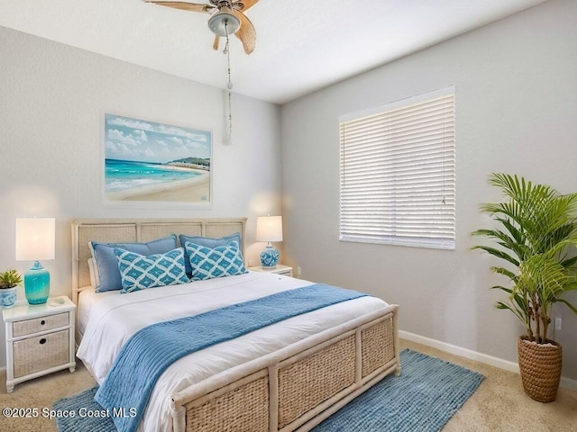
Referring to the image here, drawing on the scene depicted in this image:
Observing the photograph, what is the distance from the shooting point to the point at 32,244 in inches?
98.6

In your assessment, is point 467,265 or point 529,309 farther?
point 467,265

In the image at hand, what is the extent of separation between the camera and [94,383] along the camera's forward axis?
8.08 ft

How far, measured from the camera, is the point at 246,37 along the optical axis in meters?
2.38

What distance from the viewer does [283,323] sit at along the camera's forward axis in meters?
2.02

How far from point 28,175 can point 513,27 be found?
4.18 meters

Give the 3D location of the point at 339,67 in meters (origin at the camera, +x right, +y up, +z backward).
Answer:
(0.55, 1.59, -3.49)

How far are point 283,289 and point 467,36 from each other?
2.72 metres

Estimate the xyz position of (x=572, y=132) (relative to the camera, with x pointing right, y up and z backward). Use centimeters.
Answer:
(204, 60, -235)

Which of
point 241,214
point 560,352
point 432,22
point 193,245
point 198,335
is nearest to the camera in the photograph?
point 198,335

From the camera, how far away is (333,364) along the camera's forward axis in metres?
2.05

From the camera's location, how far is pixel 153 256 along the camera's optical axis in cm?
294

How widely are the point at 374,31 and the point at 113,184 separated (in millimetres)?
2816

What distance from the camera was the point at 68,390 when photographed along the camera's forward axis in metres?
2.37

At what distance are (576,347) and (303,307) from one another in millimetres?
1996

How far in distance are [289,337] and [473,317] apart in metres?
1.88

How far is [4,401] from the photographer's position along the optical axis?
2.23 meters

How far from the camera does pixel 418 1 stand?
7.82 ft

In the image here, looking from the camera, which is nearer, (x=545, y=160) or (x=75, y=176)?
(x=545, y=160)

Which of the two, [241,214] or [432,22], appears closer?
[432,22]

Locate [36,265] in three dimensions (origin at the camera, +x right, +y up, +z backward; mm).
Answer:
(-2061, -402, -2668)

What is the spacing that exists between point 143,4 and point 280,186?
9.14ft

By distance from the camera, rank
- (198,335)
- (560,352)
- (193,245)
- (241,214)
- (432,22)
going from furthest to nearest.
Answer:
(241,214) → (193,245) → (432,22) → (560,352) → (198,335)
